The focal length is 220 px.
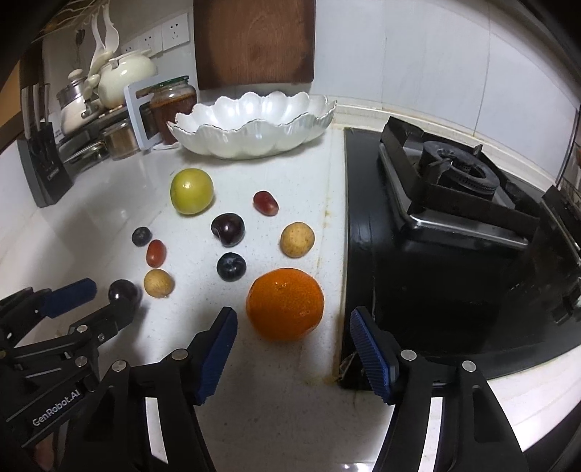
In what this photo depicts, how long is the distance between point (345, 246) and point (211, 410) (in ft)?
0.521

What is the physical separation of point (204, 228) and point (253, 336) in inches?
4.72

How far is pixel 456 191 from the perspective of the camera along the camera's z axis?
0.159 m

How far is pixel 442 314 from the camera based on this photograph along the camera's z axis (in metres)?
0.131

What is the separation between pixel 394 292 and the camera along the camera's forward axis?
0.479ft

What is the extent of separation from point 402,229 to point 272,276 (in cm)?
13.6

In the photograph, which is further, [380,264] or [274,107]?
[274,107]

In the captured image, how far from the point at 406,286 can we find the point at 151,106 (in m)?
0.510

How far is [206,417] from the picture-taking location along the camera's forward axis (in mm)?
96

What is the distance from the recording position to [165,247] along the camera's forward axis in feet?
0.621

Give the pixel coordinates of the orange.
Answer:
[285,304]

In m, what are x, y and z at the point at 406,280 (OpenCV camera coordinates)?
(0.085, 0.023, 0.153)

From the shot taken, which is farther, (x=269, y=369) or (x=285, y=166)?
(x=285, y=166)

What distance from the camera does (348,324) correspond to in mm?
132

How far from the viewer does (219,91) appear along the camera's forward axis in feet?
1.376

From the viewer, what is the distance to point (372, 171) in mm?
269

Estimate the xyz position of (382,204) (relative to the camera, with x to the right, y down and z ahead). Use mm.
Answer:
(93, -48, 219)

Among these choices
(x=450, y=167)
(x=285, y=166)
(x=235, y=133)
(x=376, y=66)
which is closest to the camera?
(x=450, y=167)
